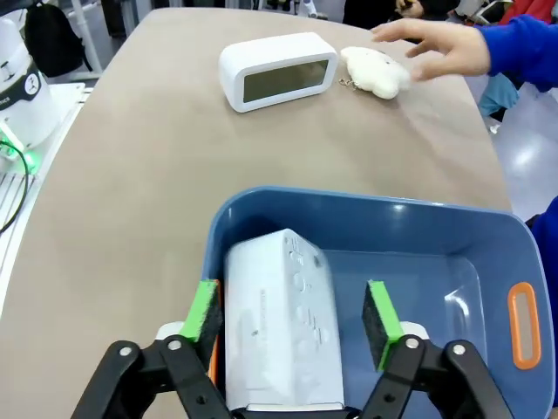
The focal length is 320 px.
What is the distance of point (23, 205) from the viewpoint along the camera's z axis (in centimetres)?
42.6

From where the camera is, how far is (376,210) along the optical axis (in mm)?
226

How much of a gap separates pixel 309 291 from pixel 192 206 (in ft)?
0.517

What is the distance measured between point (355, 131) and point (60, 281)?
0.367m

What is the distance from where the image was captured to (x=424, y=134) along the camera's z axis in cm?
38.6

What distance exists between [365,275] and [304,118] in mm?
201

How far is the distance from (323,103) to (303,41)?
0.086 m

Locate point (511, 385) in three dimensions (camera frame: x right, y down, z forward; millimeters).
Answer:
(214, 157, 205)

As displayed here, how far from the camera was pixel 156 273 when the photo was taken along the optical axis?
267 mm

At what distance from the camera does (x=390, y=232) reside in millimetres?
257

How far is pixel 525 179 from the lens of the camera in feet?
5.139

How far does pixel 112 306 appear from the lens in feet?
0.810

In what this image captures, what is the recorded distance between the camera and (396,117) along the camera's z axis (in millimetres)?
393

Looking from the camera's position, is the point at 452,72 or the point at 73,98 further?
the point at 73,98

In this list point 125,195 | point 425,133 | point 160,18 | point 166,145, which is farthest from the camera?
point 160,18

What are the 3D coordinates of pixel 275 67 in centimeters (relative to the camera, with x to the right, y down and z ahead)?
(-0.5, -16.1, 31.9)

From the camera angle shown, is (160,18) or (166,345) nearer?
(166,345)

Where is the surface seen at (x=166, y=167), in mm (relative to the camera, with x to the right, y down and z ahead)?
(-121, -51, 318)

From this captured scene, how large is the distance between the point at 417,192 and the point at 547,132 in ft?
8.857

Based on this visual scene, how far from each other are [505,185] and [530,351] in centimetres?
25.5

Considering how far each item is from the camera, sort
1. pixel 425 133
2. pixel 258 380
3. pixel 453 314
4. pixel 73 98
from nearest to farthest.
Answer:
pixel 258 380
pixel 453 314
pixel 425 133
pixel 73 98

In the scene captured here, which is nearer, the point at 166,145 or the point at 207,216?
the point at 207,216

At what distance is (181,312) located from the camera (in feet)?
0.835
